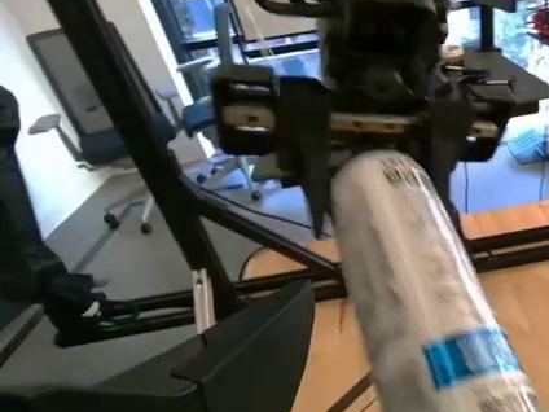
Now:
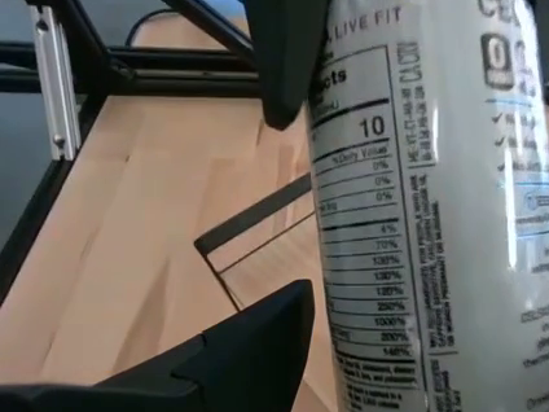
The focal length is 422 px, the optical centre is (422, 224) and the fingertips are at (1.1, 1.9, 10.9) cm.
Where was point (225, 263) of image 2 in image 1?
out of view
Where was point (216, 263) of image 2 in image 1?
out of view
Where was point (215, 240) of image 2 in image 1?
[339, 408]
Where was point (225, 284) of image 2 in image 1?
out of view
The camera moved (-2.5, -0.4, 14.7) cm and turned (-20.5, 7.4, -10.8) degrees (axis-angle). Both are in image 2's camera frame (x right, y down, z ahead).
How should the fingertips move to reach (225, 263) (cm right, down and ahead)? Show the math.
Match in image 1: out of view, so can't triangulate
Depth by eye ≈ 23.7 cm
Right of the camera = (x - centre x) * depth / focal length = (225 - 422) * 23.7 / 422 = -11.1 cm
Down from the camera = (y - centre y) * depth / focal length = (263 - 224) * 23.7 / 422 = 2.2 cm
Offset = (right, down, depth) - fingertips = (-11.1, 2.2, 23.7) - (1.1, 1.9, 10.9) = (-12.2, 0.3, 12.8) cm
Between the fingers? no
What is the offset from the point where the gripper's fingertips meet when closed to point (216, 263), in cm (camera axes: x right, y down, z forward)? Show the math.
Match in image 1: out of view, so can't triangulate
Depth by eye ≈ 23.2 cm
Right of the camera = (x - centre x) * depth / focal length = (216 - 422) * 23.2 / 422 = -11.3 cm
Down from the camera = (y - centre y) * depth / focal length = (263 - 224) * 23.2 / 422 = 2.1 cm
Offset = (right, down, depth) - fingertips = (-11.3, 2.1, 23.2) - (1.1, 1.9, 10.9) = (-12.4, 0.2, 12.3) cm
Between the fingers? no
